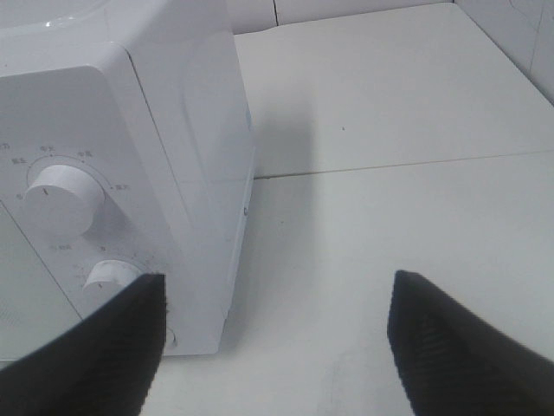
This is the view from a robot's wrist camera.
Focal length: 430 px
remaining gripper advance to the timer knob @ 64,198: 11cm.
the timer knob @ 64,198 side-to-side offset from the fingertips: 11cm left.
